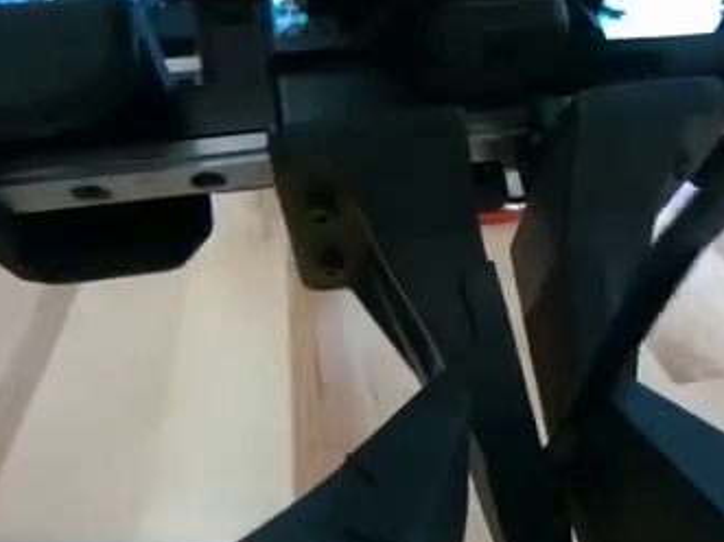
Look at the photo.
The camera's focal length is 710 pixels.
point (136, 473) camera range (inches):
9.6
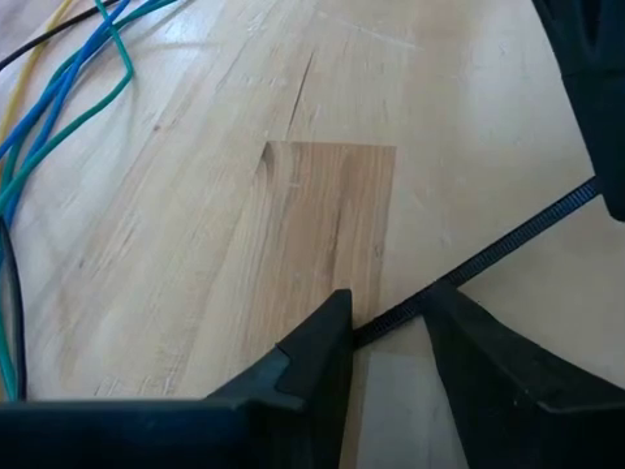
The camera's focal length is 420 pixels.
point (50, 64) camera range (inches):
8.0
